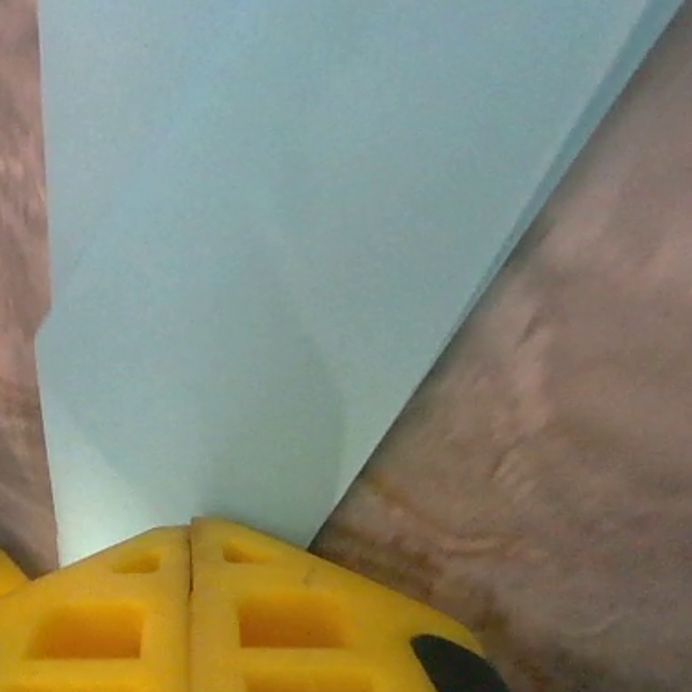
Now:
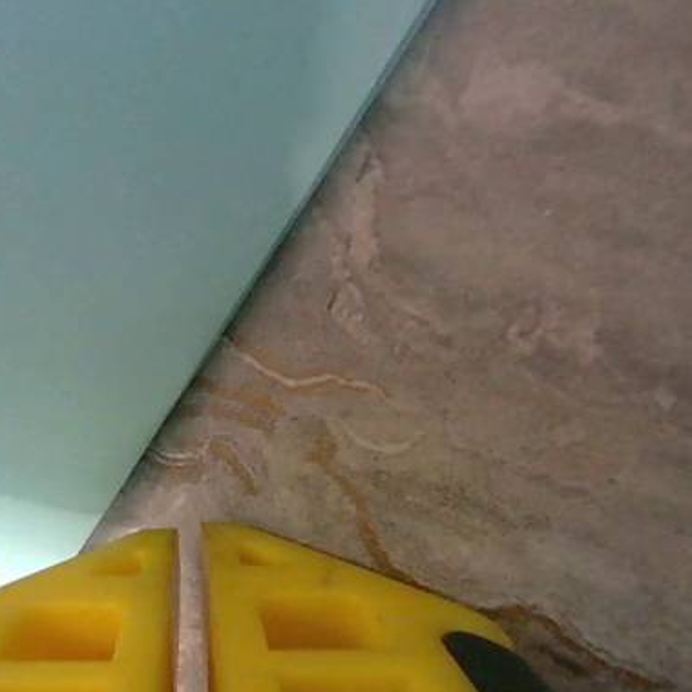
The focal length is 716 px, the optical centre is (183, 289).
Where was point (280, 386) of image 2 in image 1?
[437, 545]
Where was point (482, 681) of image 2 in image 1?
on the gripper
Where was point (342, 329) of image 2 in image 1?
[510, 495]
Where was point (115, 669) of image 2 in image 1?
on the gripper
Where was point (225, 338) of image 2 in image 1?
[370, 488]
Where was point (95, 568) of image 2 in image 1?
on the gripper
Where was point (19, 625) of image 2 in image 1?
on the gripper
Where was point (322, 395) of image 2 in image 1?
[488, 561]
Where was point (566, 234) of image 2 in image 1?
out of view
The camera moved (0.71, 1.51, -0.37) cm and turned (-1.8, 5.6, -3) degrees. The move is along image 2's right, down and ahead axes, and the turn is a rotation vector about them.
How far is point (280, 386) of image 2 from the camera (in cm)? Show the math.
In image 1: (437, 545)
Lens distortion: small
Corrected for the turn = (437, 545) rotated by (1.8, -5.6, 3) degrees = (346, 524)
Shift in y = 524 - 386 = 138 px
Pixels from centre = 524 - 289 = 235 px
Depth = (focal length * move down - pixels from centre * move ahead) / shift = (716 * 1.51 - 235 * (-0.37)) / 138 = (1081.16 - (-86.95)) / 138 = 1168.11 / 138 = 8.5 cm
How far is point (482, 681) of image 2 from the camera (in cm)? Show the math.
In image 1: it moves with the camera, so can't triangulate
Estimated depth ~ 5.6 cm
